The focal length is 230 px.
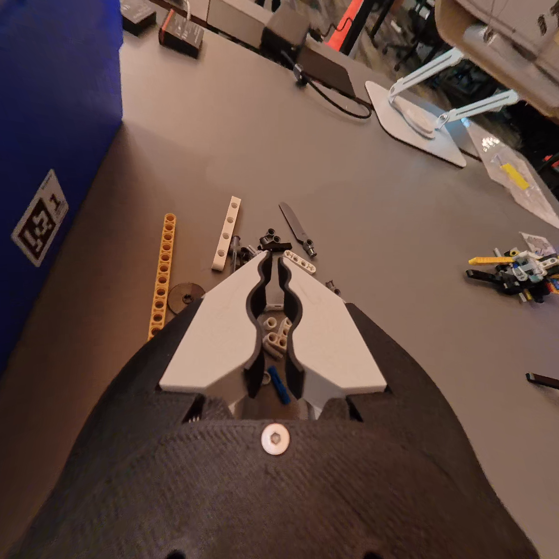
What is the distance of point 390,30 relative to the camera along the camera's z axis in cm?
396.7

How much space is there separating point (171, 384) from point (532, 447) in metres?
0.331

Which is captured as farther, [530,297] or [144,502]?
[530,297]

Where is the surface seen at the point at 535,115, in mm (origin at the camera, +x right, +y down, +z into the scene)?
(2019, -1296, 1849)

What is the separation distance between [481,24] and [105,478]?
485 mm

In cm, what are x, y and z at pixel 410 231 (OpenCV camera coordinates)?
(16.4, -6.0, 29.4)

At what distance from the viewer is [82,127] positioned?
12.9 centimetres

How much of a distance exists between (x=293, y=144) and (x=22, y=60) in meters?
0.238

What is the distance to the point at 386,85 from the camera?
502 millimetres

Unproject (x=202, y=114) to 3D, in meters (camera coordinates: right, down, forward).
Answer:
(-0.078, -0.166, 0.236)

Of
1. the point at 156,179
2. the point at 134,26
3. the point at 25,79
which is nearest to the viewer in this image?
the point at 25,79

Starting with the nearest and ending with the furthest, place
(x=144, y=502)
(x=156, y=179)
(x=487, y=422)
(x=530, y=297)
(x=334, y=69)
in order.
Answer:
(x=144, y=502), (x=156, y=179), (x=487, y=422), (x=530, y=297), (x=334, y=69)

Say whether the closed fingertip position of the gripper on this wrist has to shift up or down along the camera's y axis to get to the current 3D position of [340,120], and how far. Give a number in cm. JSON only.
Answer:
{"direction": "up", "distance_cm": 22.4}

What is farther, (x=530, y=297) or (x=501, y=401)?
(x=530, y=297)

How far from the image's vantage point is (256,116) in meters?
0.271

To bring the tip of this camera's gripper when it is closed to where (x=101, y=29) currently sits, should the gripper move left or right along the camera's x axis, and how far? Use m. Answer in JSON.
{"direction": "left", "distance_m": 0.094}

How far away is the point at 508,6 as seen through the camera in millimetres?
259

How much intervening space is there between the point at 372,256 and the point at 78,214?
9.72 inches

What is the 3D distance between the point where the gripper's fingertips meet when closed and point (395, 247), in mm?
178

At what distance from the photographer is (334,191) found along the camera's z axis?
10.58 inches

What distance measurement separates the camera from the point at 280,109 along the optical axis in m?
0.299

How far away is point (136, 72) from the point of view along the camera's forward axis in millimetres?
224

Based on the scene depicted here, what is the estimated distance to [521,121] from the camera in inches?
77.19

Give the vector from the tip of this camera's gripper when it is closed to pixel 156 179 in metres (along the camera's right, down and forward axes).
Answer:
(-0.096, -0.064, 0.031)

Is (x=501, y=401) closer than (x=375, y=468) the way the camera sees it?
No

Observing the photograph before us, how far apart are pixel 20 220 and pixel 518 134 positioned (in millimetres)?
6308

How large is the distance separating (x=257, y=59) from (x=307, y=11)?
379.3 cm
